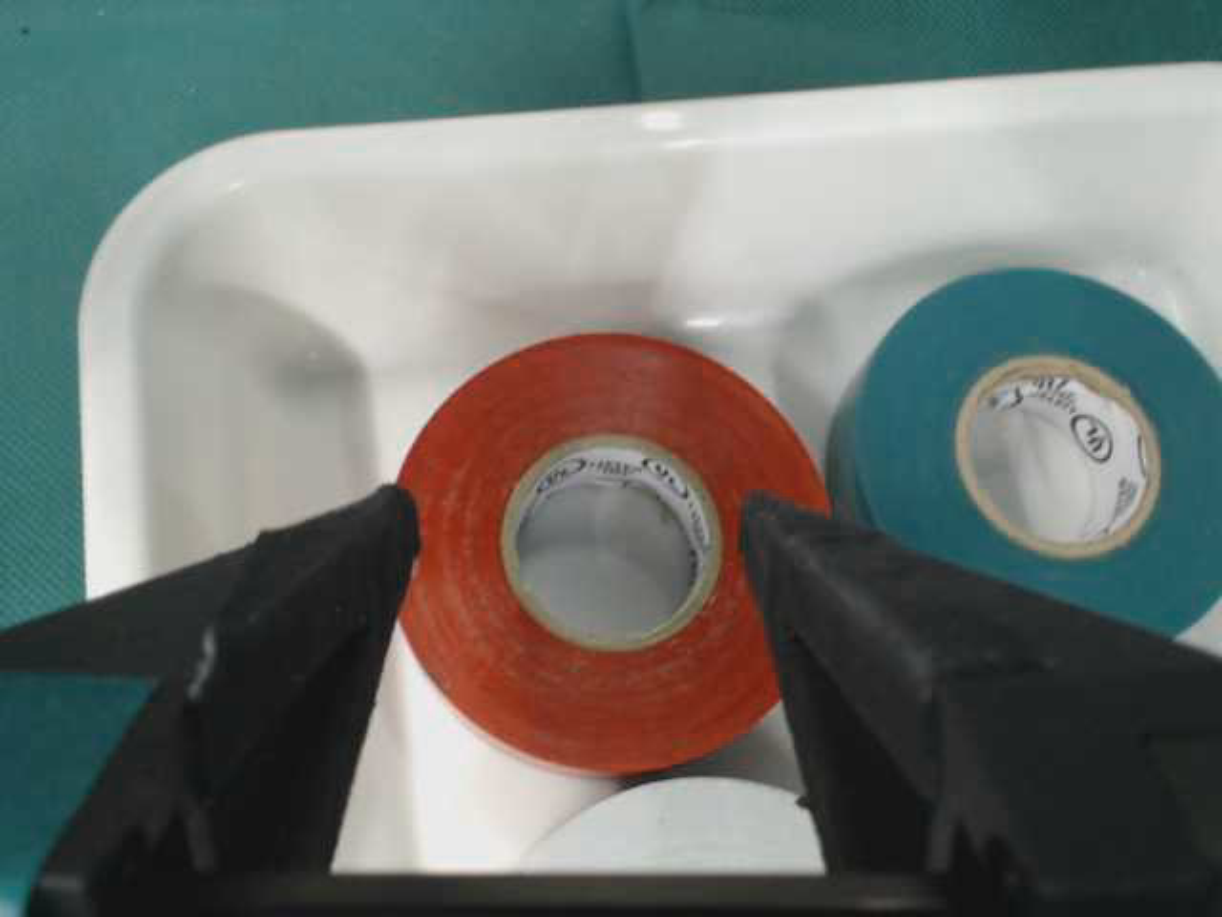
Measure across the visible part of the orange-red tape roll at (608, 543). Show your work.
Real size: about 7.2 cm
Edge pixels: (542, 759), (653, 340)
Size in pixels = sqrt((653 - 542)^2 + (759 - 340)^2) = 433 px
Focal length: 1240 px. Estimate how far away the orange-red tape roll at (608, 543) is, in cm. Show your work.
Distance from the camera = focal length * real size / size in pixels = 1240 * 7.2 / 433 = 20.6 cm
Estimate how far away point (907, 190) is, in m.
0.218
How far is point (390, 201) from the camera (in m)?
0.202
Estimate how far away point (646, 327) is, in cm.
23.4
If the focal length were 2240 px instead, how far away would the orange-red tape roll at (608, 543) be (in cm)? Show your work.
Distance from the camera = focal length * real size / size in pixels = 2240 * 7.2 / 433 = 37.2 cm
